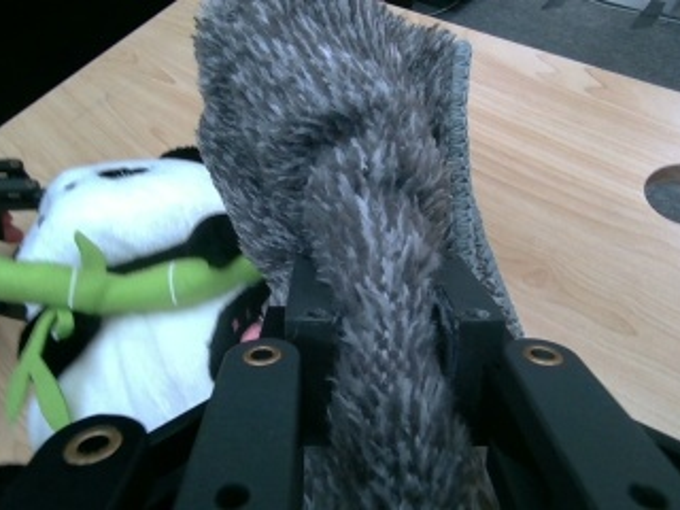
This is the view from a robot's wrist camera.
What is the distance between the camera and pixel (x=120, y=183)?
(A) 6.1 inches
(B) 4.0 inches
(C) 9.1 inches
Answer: C
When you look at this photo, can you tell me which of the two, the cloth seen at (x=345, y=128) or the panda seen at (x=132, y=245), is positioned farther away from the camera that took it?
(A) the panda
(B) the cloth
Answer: A
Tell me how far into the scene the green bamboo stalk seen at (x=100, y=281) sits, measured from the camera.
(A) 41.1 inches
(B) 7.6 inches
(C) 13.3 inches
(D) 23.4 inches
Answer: B
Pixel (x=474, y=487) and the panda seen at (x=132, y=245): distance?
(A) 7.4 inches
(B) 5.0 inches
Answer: A
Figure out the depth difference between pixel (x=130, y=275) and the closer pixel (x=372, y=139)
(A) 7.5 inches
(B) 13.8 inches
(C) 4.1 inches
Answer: C
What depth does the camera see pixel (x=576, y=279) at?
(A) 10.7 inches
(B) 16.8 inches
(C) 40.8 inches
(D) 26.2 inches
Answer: A
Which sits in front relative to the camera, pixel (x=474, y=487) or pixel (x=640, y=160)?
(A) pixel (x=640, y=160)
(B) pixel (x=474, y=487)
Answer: B
